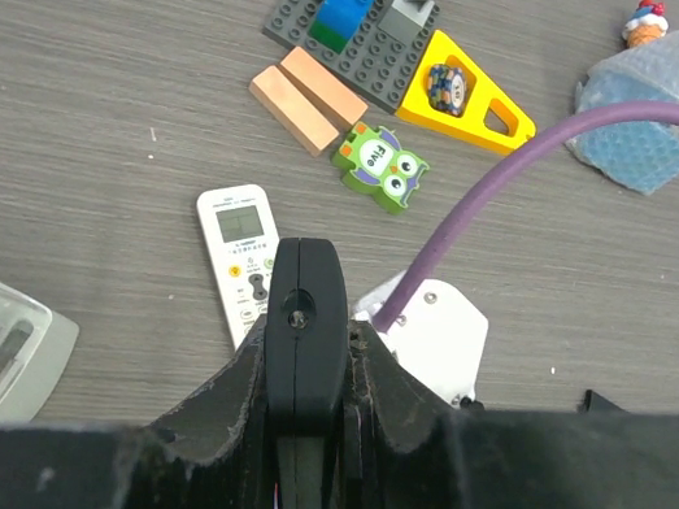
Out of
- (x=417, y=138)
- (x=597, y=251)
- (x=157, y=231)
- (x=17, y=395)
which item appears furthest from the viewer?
(x=597, y=251)

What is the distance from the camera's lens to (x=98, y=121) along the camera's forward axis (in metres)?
0.387

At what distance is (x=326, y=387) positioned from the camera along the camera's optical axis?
9.3 centimetres

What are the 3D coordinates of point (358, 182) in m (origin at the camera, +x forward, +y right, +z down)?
(0.435, 0.015, -0.056)

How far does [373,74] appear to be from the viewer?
476 mm

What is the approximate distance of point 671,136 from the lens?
495 mm

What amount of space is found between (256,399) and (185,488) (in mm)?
47

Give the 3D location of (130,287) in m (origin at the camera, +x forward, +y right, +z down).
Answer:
(0.365, -0.138, 0.022)

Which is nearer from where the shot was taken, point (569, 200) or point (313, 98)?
point (313, 98)

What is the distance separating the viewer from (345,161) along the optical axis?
1.428ft

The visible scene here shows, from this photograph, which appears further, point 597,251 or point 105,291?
point 597,251

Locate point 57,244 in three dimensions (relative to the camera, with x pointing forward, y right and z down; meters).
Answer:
(0.356, -0.182, -0.006)

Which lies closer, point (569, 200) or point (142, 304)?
point (142, 304)

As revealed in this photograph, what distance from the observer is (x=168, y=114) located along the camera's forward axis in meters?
0.408

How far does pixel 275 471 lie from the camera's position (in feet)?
0.344

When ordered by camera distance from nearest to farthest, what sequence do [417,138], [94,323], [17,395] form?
[17,395], [94,323], [417,138]

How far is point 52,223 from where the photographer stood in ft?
1.175

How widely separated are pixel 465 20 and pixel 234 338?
387 mm

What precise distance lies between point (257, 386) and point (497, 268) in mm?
409

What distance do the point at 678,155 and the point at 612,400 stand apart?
0.745 ft

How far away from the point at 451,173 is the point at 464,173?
1.4cm

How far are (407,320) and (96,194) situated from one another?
25.2cm

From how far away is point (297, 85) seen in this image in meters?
0.447
